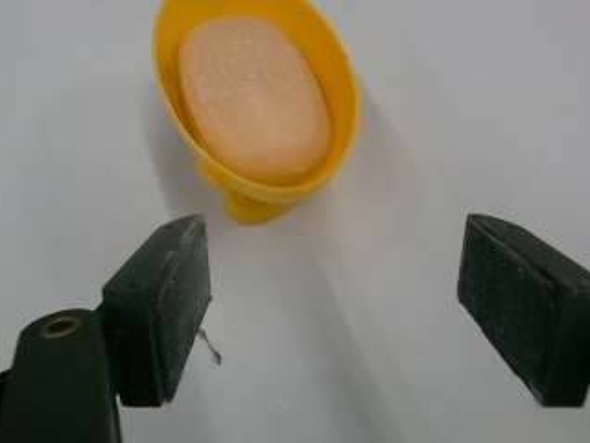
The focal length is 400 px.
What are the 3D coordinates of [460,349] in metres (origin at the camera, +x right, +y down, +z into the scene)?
(0.067, 0.052, 0.160)

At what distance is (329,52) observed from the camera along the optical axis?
182 mm

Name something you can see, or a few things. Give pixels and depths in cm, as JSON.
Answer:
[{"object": "pale peach soap bar", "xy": [253, 98], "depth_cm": 16.2}]

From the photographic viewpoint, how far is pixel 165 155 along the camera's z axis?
0.669 feet

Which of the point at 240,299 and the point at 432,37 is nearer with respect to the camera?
the point at 240,299

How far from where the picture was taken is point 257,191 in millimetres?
146

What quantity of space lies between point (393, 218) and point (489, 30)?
16.0 cm

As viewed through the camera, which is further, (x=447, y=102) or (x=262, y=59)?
(x=447, y=102)

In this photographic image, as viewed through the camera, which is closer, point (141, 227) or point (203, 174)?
point (203, 174)

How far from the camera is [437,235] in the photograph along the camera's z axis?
0.604ft

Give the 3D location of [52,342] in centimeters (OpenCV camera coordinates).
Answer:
(-3.7, 1.9, 6.2)

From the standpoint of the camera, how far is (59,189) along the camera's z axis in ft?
0.64

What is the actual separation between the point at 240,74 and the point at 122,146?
0.08m

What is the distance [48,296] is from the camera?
168 mm

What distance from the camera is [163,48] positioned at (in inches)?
6.63

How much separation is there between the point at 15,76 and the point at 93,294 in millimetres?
149

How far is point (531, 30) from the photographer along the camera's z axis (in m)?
0.26

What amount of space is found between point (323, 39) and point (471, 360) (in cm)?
15.3
